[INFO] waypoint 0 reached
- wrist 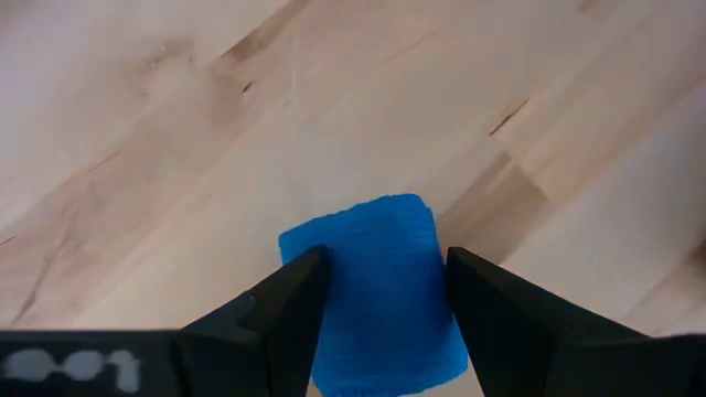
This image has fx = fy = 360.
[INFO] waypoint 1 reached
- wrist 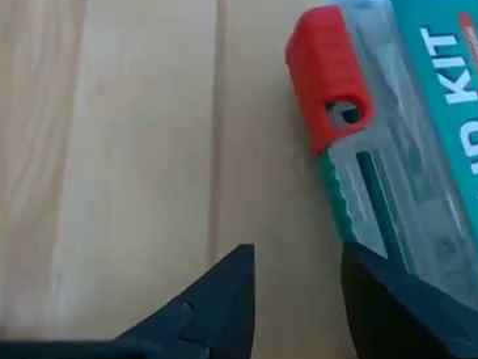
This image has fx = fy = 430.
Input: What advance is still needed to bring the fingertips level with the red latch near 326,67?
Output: 24 millimeters
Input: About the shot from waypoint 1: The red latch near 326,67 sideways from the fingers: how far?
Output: Right: 7 millimeters
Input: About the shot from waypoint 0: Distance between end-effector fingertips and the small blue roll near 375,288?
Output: 9 millimeters
